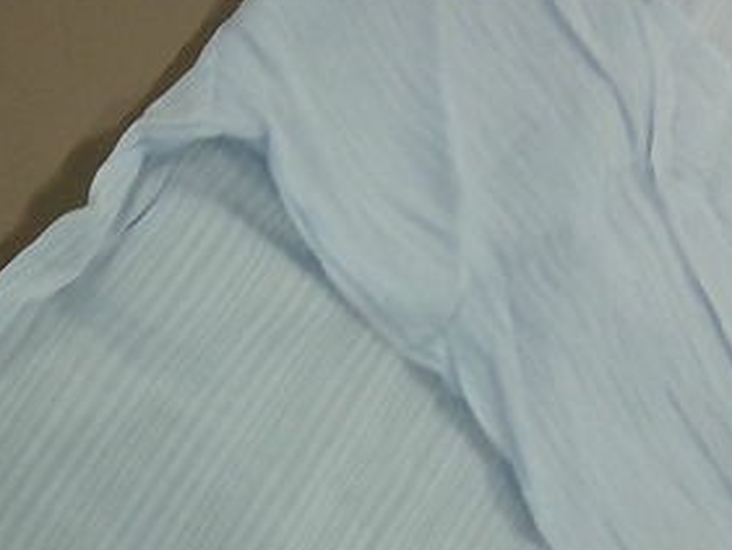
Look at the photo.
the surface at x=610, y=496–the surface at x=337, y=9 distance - 193 mm.
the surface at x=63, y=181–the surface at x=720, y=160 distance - 261 mm.
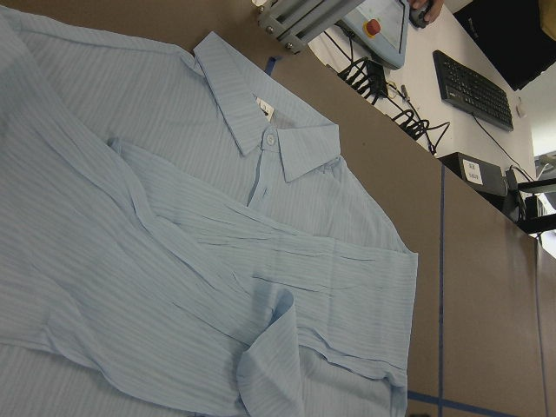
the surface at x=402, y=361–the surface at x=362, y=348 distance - 70 mm.
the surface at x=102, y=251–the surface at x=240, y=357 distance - 159 mm.
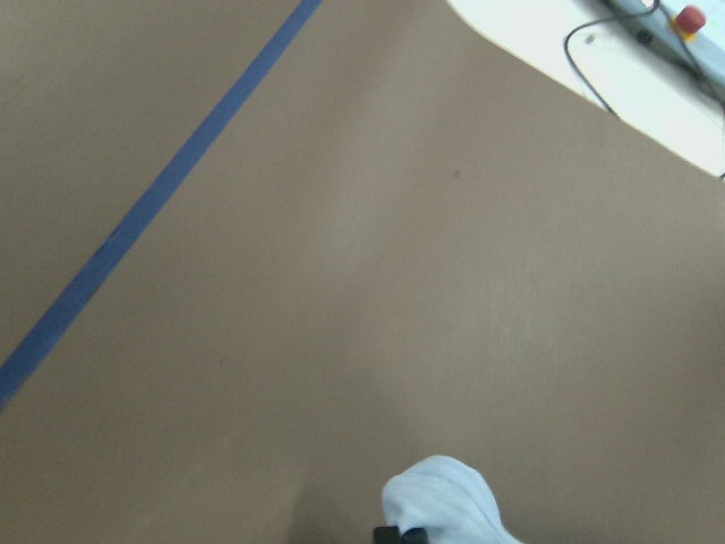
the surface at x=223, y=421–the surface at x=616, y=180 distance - 266 mm.
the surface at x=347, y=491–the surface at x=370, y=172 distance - 152 mm.
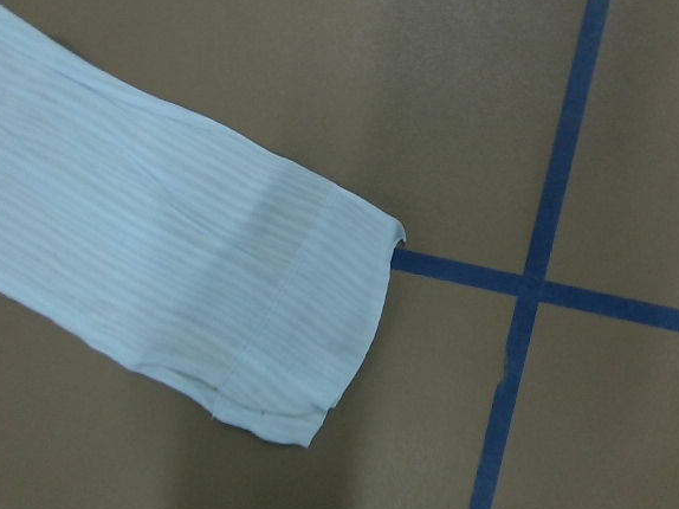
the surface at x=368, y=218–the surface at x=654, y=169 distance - 130 mm.
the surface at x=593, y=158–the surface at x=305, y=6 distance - 149 mm.
